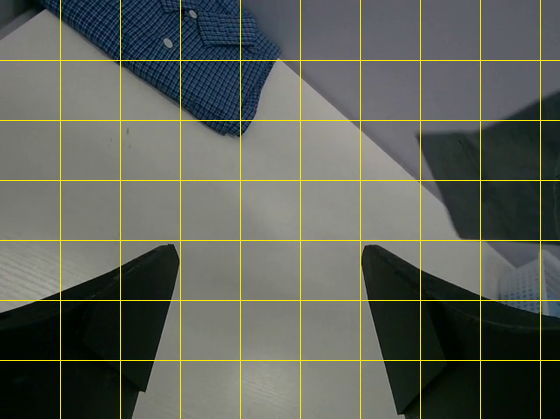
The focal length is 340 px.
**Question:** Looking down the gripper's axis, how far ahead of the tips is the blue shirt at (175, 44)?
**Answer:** Close to 14.9 inches.

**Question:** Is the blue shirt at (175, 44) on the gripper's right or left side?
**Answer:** left

